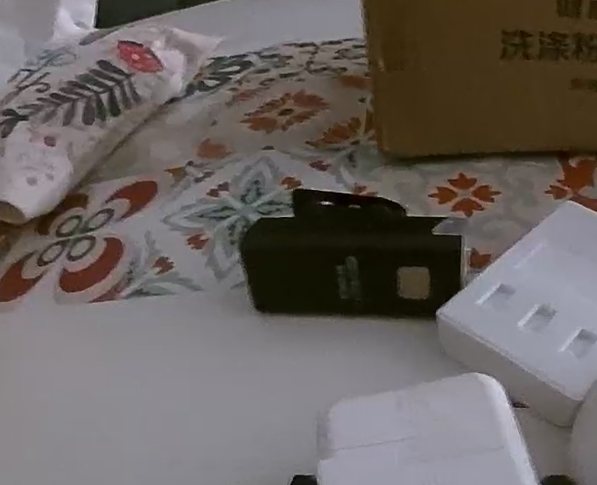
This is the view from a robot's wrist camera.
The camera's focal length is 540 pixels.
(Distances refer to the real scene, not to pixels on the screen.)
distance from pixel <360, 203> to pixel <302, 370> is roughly 64 millimeters
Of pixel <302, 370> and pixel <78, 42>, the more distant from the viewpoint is pixel <78, 42>.
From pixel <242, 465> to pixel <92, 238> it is 155 millimeters.
